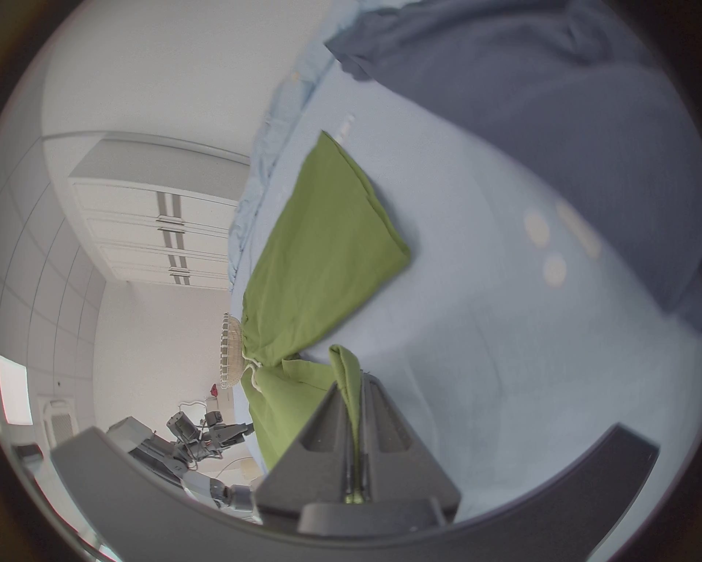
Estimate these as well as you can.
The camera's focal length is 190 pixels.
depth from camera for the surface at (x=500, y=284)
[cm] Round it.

7 centimeters.

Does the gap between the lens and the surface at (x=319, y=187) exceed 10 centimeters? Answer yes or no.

Yes.

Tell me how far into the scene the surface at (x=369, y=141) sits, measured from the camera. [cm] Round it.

16 centimeters.

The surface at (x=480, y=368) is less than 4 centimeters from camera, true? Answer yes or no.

No.

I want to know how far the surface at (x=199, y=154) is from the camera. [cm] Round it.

111 centimeters.

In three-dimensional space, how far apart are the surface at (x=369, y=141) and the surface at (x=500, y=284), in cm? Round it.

17 centimeters.

